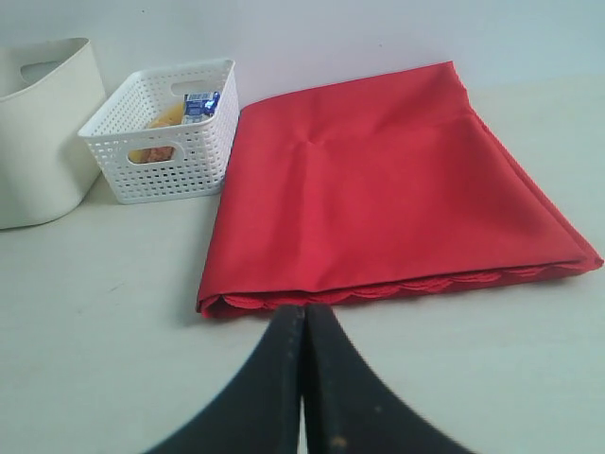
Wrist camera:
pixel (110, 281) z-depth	42.4 centimetres.
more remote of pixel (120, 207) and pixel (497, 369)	Pixel (120, 207).
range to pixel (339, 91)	64.2 centimetres.
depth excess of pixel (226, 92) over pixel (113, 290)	15.8 centimetres.
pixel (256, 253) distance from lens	39.5 centimetres.
